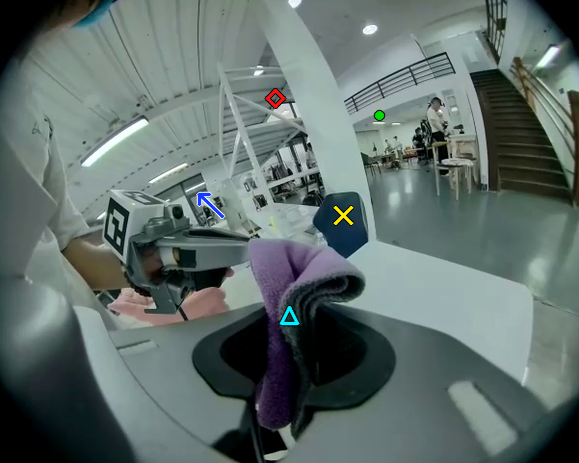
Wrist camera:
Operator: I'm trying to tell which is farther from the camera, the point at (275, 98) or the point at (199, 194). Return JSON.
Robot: {"answer": "point at (199, 194)"}
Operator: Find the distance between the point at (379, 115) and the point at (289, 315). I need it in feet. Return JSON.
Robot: {"answer_ft": 23.2}
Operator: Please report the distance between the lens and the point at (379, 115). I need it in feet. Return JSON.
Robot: {"answer_ft": 13.7}
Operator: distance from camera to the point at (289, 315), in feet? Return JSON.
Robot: {"answer_ft": 0.3}
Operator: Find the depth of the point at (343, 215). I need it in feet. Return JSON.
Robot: {"answer_ft": 2.9}
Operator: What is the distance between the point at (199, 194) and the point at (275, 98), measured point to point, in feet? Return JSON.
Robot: {"answer_ft": 15.3}
